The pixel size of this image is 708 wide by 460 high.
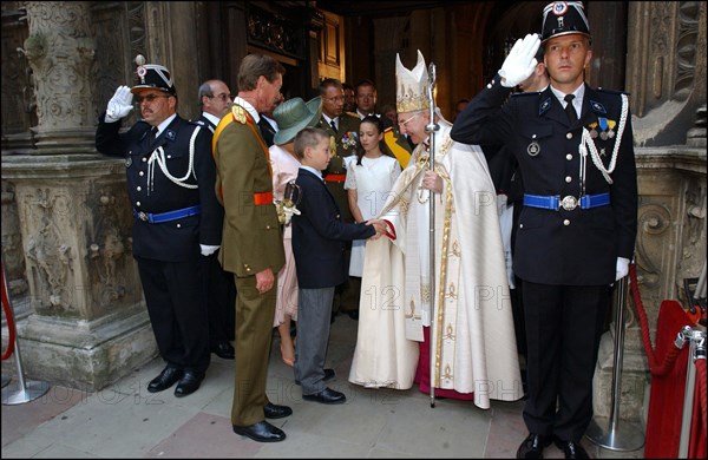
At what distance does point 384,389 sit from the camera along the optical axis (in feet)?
11.9

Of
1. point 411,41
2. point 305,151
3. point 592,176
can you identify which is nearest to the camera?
point 592,176

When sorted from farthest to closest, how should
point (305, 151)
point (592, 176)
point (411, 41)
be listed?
point (411, 41), point (305, 151), point (592, 176)

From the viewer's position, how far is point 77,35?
3.90 metres

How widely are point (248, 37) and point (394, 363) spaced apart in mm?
3458

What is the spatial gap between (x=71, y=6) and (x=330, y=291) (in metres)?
2.63

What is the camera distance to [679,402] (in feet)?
8.06

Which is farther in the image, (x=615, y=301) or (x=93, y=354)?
(x=93, y=354)

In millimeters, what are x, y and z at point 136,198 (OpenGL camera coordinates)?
(-1368, 196, -3572)

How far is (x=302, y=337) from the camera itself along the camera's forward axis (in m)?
3.49

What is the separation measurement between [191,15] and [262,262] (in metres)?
2.34

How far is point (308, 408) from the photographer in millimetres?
3387

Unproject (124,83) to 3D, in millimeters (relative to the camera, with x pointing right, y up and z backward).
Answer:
(-1709, 1094, -4234)

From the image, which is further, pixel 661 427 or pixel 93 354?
pixel 93 354

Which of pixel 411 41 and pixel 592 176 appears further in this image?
pixel 411 41

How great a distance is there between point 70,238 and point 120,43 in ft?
4.98

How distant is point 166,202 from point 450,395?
2.08 metres

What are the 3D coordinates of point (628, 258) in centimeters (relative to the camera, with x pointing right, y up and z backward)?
(132, -14, -273)

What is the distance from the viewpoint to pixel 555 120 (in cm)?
268

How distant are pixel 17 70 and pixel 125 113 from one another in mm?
1976

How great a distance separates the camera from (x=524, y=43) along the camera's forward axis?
2.63 metres

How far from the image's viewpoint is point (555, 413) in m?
2.93

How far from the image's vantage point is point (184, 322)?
3658mm
